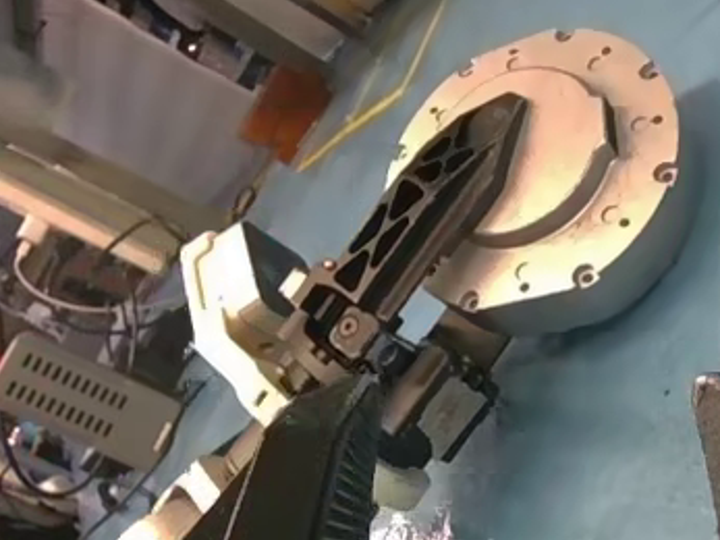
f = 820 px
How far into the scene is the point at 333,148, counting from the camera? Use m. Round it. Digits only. 0.81
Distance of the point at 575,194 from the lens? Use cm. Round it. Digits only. 22
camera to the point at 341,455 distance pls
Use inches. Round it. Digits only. 3
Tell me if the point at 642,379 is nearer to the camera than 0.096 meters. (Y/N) N
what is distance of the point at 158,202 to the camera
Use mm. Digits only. 1022
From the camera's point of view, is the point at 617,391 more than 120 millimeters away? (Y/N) Y
